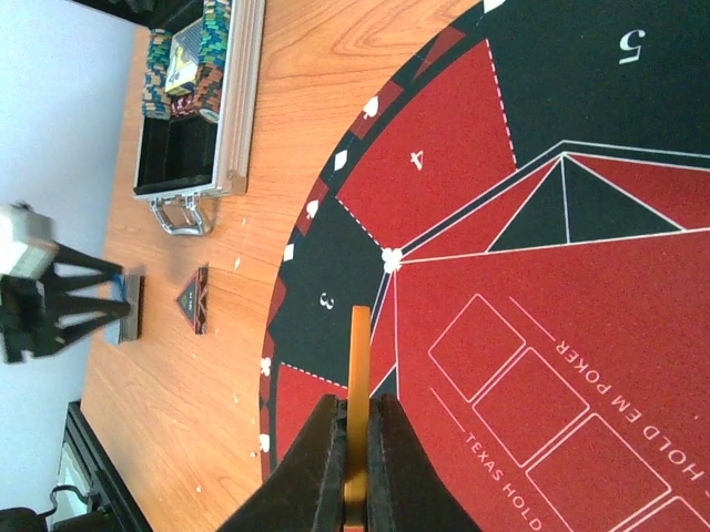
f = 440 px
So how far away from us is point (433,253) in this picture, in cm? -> ~24.5 centimetres
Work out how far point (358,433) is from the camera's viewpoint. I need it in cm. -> ~8.3 centimetres
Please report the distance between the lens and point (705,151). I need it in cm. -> ~16.2 centimetres
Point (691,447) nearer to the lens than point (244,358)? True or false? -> true
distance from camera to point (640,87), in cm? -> ~17.9 centimetres
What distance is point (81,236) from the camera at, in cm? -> ~73.1 centimetres
